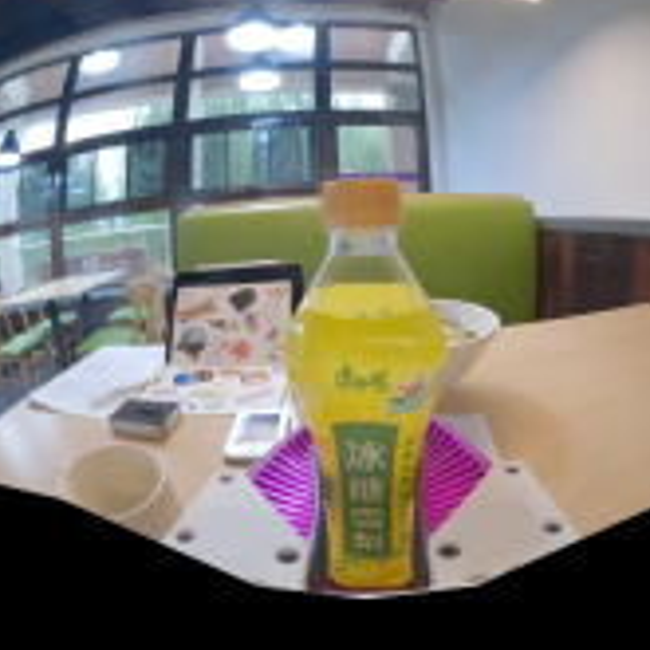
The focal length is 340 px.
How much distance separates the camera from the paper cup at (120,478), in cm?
The camera is 20.2 cm from the paper cup at (120,478).

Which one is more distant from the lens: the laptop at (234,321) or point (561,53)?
The farther one is point (561,53).

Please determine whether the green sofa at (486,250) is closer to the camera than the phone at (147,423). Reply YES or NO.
NO

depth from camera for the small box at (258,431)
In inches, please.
Roughly 14.2 in from the viewpoint.

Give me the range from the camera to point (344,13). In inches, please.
Depth: 90.9 in.

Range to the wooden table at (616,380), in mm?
About 331 mm.

